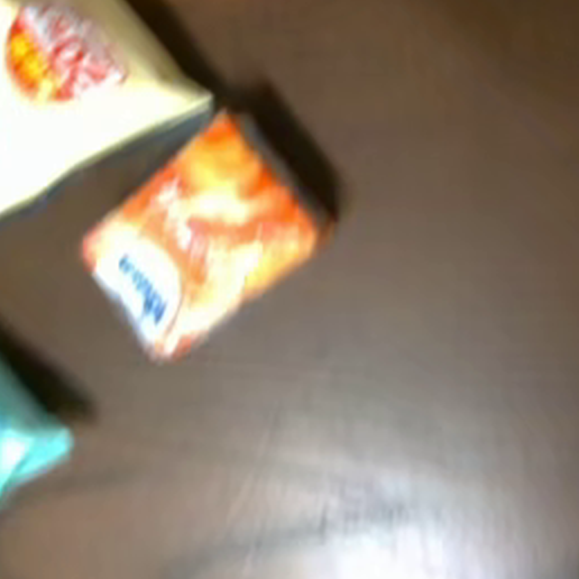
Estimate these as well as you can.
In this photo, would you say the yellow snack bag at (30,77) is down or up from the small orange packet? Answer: up
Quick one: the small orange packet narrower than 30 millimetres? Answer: nope
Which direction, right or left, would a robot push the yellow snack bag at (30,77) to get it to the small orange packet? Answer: right
